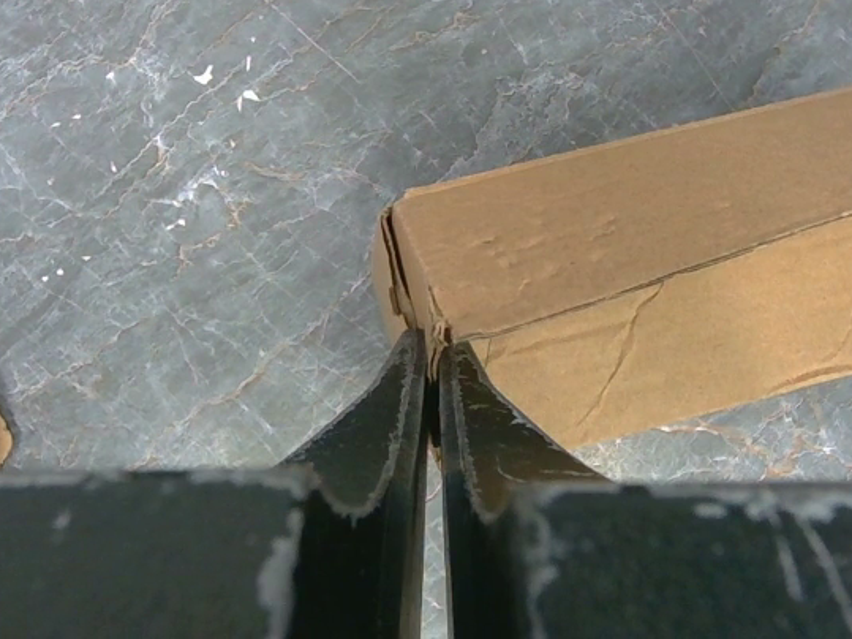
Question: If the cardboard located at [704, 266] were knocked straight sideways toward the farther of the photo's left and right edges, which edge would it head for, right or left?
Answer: left

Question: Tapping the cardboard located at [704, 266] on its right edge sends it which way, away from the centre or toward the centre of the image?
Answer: toward the centre

